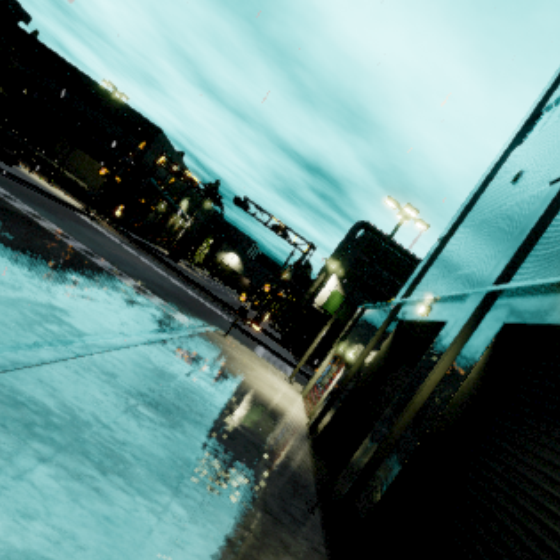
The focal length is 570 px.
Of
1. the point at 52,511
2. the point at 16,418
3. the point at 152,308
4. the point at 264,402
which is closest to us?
the point at 52,511

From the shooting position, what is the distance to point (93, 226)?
141 ft

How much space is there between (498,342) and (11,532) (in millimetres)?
6927

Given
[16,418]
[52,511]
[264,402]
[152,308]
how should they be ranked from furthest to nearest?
[152,308], [264,402], [16,418], [52,511]

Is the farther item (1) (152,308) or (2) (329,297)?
(2) (329,297)

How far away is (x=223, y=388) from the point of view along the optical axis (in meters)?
14.9

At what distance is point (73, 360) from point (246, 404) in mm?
6509

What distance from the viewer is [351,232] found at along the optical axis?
6187 centimetres

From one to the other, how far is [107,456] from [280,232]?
44.3 meters

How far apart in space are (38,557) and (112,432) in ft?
10.5

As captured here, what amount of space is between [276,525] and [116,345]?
5.54 m

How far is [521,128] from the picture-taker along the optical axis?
706 inches

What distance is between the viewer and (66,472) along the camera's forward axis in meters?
5.64

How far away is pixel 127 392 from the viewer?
9.37 meters

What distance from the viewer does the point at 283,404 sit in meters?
19.2

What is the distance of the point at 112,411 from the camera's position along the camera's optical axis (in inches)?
318

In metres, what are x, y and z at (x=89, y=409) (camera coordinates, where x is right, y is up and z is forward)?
(-2.49, -1.76, 7.60)

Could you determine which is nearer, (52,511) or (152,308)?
(52,511)

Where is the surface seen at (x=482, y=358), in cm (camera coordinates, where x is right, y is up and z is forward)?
(315, -124, 849)

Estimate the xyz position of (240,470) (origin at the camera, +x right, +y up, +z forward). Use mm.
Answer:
(-627, -3190, 9231)

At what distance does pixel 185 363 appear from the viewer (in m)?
14.9

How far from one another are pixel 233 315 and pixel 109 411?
142 ft

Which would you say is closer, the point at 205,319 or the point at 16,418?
the point at 16,418
